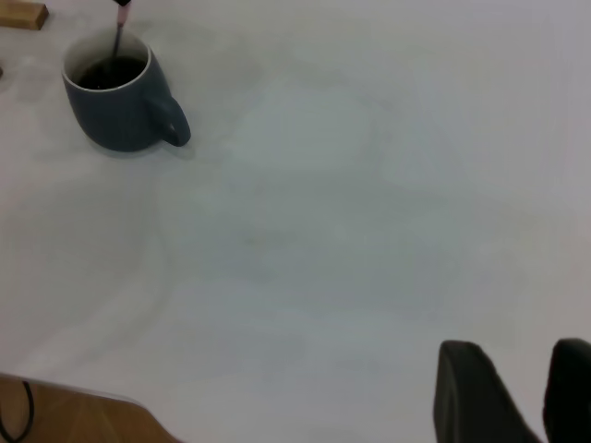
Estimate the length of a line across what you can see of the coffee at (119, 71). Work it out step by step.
True size ≈ 6.5 cm
Endpoints: (80, 79), (145, 66)
Apparent size = √((145 − 80)² + (79 − 66)²) = 66 px
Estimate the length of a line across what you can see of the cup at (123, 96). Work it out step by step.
True size ≈ 9.2 cm
Endpoints: (77, 119), (164, 76)
Apparent size = √((164 − 77)² + (119 − 76)²) = 97 px
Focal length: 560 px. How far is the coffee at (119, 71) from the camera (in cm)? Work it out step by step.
Distance = focal length × true size ÷ apparent size = 560 × 6.5 ÷ 66 = 55.2 cm
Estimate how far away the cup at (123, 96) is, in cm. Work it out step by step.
Distance = focal length × true size ÷ apparent size = 560 × 9.2 ÷ 97 = 53.1 cm
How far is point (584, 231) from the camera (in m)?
0.55
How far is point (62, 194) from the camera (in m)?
0.56
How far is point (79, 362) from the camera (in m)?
0.47
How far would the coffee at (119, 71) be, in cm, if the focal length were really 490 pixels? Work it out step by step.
Distance = focal length × true size ÷ apparent size = 490 × 6.5 ÷ 66 = 48.3 cm
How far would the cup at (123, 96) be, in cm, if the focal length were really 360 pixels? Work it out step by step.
Distance = focal length × true size ÷ apparent size = 360 × 9.2 ÷ 97 = 34.1 cm
